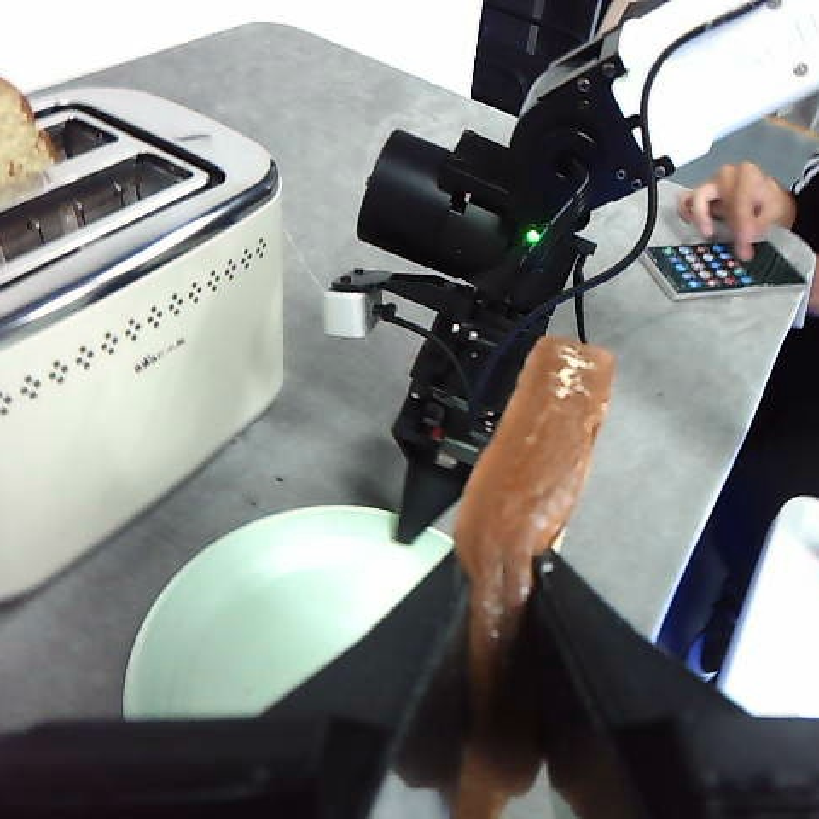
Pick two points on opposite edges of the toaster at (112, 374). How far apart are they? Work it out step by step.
Real size ≈ 25.5 cm
Endpoints: (112, 89), (112, 531)
Size in pixels = 531 - 89 = 442 px
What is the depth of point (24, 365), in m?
0.32
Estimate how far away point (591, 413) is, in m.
0.13
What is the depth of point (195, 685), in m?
0.39
